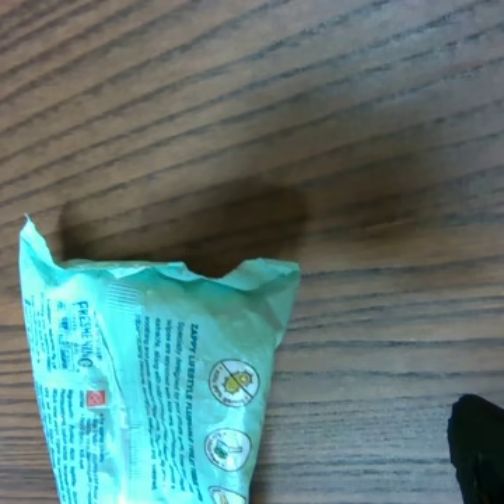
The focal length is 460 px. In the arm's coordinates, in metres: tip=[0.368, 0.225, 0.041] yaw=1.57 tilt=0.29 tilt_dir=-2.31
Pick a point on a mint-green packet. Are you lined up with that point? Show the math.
Mint-green packet: at (154, 336)
Going straight down, the gripper lands at: (249, 371)
Error right in the image ≈ -0.025 m
Error up in the image ≈ 0.007 m
Image right, in the arm's axes = (cos(yaw), sin(yaw)) = (cos(1.57), sin(1.57)) = (0.001, 1.000)
Image up, in the arm's axes = (-sin(yaw), cos(yaw)) = (-1.000, 0.001)
Move = error right · image right + error up · image up = -0.025 · (0.001, 1.000) + 0.007 · (-1.000, 0.001) = (-0.007, -0.025) m
Target = tip + move = (0.368, 0.225) + (-0.007, -0.025) = (0.361, 0.200) m
Distance to move = √((-0.007)² + (-0.025)²) = 0.026 m
Lined up (within 0.02 m)? 0.026 ≥ 0.02, so no
